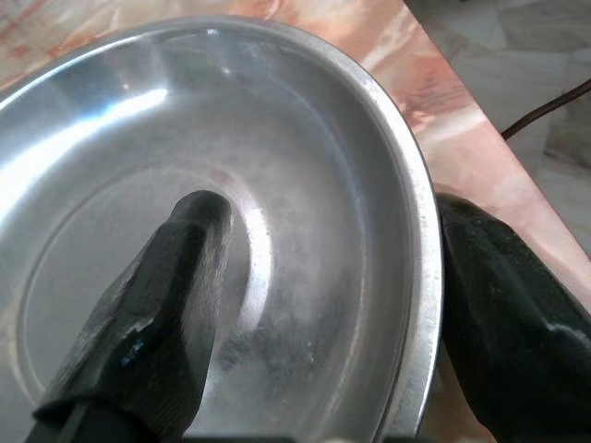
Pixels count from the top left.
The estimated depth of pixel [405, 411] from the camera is 6.3 centimeters.
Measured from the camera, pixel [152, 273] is 6.4 centimeters away.
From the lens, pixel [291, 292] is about 11.6 centimeters away.
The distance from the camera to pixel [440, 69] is 14.4 centimeters.
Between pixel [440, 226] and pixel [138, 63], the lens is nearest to pixel [440, 226].
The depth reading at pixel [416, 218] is 8.1 centimeters.
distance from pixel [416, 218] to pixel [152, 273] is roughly 5.4 centimeters
